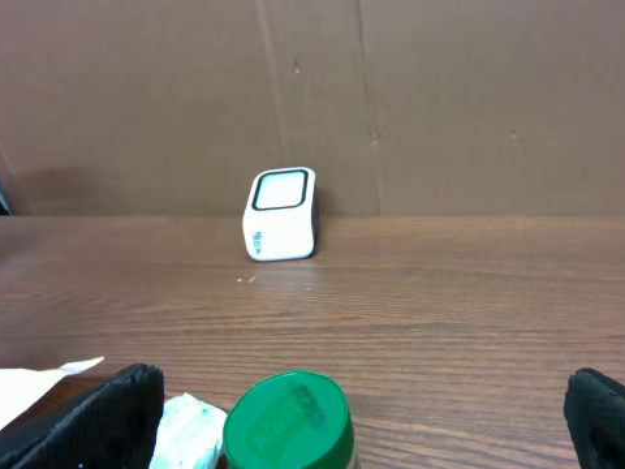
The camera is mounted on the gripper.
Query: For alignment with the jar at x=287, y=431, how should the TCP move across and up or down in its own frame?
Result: Go 4.0 cm to the left and 10.7 cm down.
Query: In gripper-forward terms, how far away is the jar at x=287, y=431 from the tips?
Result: About 7.9 cm.
